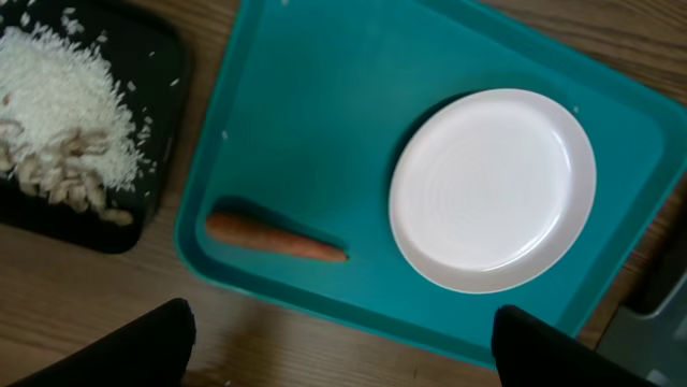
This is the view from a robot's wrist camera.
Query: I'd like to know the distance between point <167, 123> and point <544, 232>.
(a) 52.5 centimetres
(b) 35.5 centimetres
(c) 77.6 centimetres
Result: b
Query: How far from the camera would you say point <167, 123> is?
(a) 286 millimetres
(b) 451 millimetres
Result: a
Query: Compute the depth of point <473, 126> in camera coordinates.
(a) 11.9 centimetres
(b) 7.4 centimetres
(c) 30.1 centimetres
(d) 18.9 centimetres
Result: c
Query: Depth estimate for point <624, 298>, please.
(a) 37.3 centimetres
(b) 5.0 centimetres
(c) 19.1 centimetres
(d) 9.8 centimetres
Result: a
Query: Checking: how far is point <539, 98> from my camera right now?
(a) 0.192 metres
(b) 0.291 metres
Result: b
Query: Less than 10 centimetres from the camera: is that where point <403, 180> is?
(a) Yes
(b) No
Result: b
